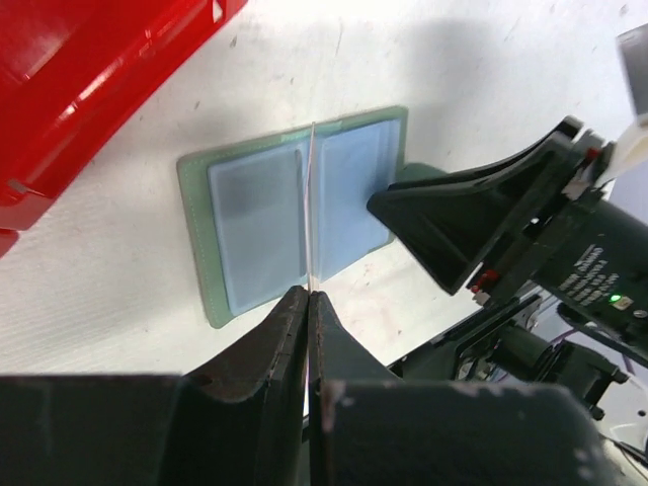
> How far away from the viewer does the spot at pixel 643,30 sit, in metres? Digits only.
0.179
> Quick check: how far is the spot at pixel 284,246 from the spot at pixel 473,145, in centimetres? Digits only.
20.0
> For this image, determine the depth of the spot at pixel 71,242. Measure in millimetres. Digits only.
193
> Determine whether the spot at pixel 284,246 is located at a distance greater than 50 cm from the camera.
No.
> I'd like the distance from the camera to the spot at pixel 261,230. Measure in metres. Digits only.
0.251
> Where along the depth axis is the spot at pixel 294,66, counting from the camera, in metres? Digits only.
0.230
